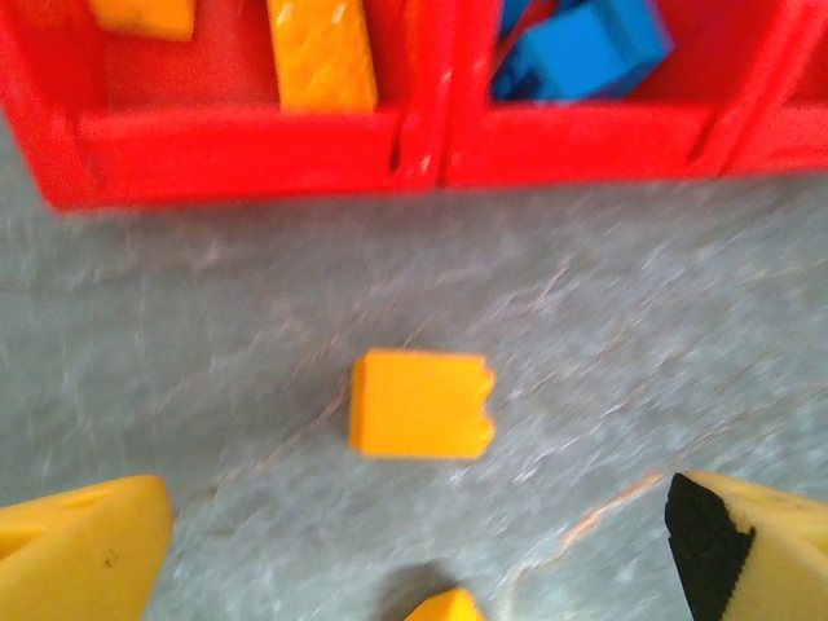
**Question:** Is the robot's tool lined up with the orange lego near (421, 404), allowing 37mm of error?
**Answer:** Yes.

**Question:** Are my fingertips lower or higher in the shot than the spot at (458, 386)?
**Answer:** Lower.

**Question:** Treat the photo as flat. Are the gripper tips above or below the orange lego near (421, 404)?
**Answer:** Below.

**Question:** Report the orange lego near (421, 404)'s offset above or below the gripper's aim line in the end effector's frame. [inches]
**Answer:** 0.9 down

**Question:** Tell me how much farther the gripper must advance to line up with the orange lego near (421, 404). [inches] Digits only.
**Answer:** 2.4

